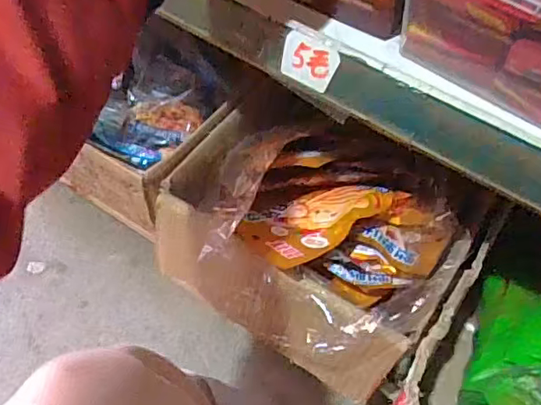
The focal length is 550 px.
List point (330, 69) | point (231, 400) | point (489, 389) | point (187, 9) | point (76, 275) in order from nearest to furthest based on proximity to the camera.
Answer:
point (330, 69), point (489, 389), point (187, 9), point (231, 400), point (76, 275)

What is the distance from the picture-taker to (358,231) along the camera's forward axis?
0.523 meters

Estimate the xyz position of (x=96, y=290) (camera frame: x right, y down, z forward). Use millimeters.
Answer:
(-258, 130, 814)

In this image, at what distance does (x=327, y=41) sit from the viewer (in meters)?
0.386

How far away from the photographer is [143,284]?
82.0cm

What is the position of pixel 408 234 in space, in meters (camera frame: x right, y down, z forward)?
(0.133, 0.030, 0.528)

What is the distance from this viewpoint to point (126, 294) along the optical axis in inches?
31.98

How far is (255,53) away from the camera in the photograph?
0.419 m

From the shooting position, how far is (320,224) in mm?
515

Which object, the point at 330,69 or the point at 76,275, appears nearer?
the point at 330,69

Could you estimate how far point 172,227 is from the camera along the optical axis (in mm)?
548

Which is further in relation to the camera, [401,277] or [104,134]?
[104,134]

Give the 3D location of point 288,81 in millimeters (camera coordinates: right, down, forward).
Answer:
(13, -91, 415)

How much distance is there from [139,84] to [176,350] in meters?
0.368

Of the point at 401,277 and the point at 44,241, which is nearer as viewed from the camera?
the point at 401,277

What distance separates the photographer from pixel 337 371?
528 millimetres

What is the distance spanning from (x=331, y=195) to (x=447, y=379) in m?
0.223

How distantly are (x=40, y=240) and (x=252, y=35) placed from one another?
0.573 metres

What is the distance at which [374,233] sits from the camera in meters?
0.528

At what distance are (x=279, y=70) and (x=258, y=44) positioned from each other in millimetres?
25

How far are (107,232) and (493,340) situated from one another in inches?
23.16

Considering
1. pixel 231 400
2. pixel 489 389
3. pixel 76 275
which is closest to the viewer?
pixel 489 389

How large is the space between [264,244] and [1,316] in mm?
482
